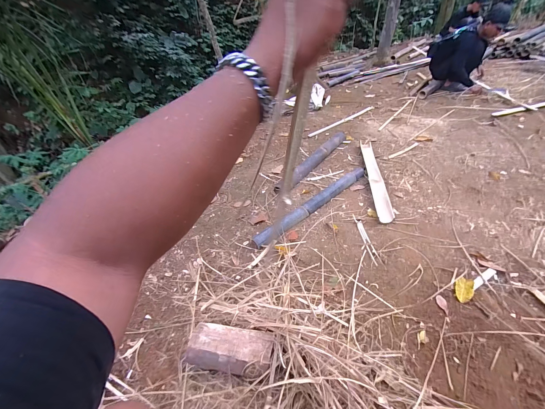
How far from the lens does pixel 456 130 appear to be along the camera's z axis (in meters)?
1.99

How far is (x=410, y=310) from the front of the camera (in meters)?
0.94

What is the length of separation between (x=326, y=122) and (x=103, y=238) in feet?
7.94

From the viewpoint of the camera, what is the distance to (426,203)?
4.500ft

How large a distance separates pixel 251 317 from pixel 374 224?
78.2 centimetres

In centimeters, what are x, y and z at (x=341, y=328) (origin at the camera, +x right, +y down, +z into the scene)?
(24.3, 43.4, 85.9)

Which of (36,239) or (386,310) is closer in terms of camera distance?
(36,239)

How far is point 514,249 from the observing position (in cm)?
112.7

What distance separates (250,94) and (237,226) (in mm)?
1202

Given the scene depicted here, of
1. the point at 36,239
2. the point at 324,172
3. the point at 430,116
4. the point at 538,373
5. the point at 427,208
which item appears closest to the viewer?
the point at 36,239

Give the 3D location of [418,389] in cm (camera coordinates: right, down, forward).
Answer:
(42.7, 54.0, 71.7)

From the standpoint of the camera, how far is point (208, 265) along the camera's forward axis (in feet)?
3.83

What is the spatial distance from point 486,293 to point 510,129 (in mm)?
1662

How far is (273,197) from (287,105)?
1.45m

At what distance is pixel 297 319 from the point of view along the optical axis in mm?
842

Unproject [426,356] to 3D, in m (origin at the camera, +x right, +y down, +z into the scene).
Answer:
(0.515, 0.509, 0.820)

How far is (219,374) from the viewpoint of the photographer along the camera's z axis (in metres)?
0.81

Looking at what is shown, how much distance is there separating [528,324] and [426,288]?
343mm

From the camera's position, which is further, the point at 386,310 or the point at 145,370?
the point at 386,310

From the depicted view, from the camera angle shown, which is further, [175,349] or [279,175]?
[279,175]

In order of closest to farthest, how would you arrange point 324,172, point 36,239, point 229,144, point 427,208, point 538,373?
point 36,239 → point 229,144 → point 538,373 → point 427,208 → point 324,172

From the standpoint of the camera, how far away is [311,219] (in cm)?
133.8

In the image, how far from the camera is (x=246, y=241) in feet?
4.15
